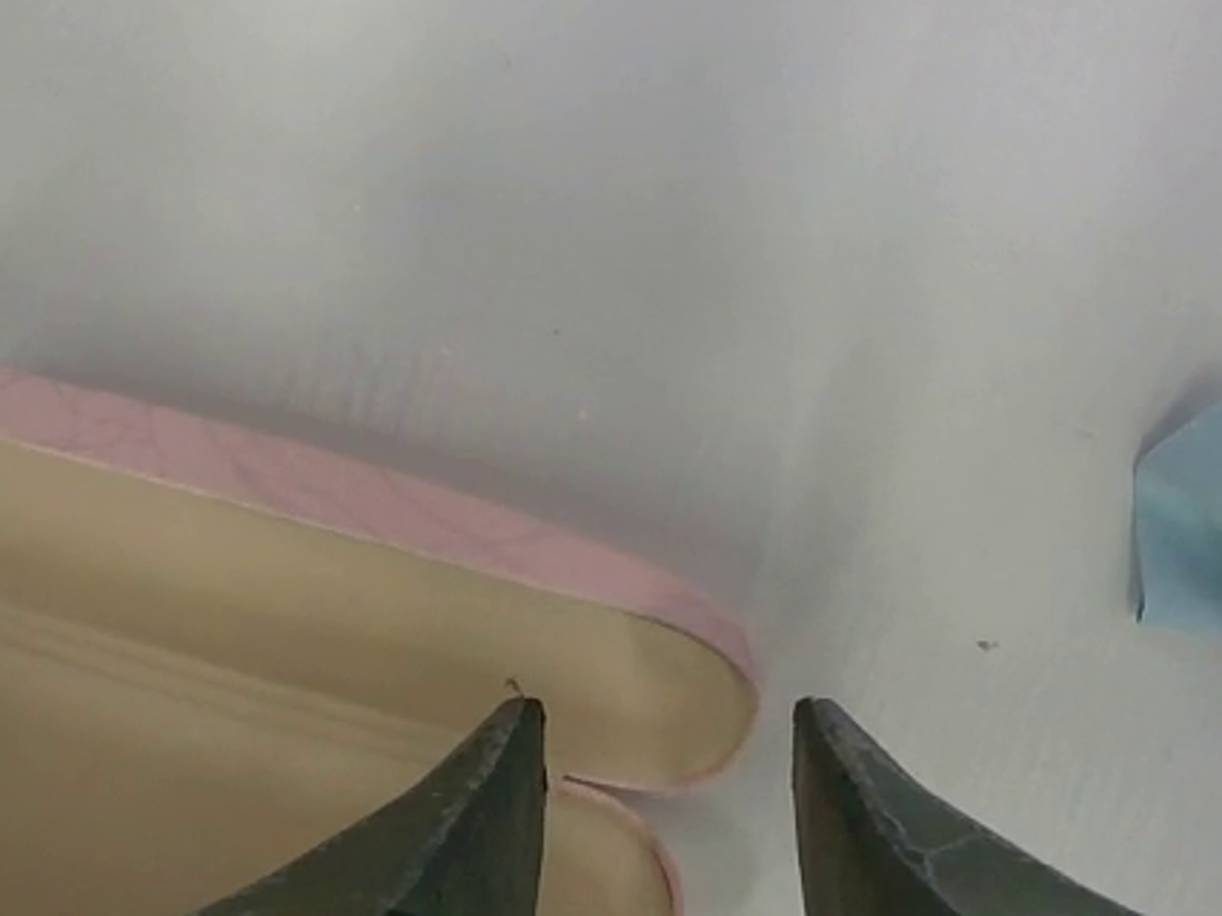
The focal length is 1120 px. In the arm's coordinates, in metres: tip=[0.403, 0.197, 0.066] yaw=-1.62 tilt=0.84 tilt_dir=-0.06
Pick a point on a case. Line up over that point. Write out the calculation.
Case: at (178, 639)
Spot straight below the gripper: (669, 699)
Error right in the picture ≈ -0.077 m
Error up in the picture ≈ 0.008 m
Picture right, in the arm's axes = (cos(yaw), sin(yaw)) = (cos(-1.62), sin(-1.62)) = (-0.049, -0.999)
Picture up, in the arm's axes = (-sin(yaw), cos(yaw)) = (0.999, -0.049)
Move = error right × picture right + error up × picture up = -0.077 × (-0.049, -0.999) + 0.008 × (0.999, -0.049) = (0.012, 0.077) m
New position = tip + move = (0.403, 0.197) + (0.012, 0.077) = (0.415, 0.274) m
Distance to move = √(0.012² + 0.077²) = 0.078 m
Lined up to begin with (within 0.02 m)? 0.078 ≥ 0.02, so no
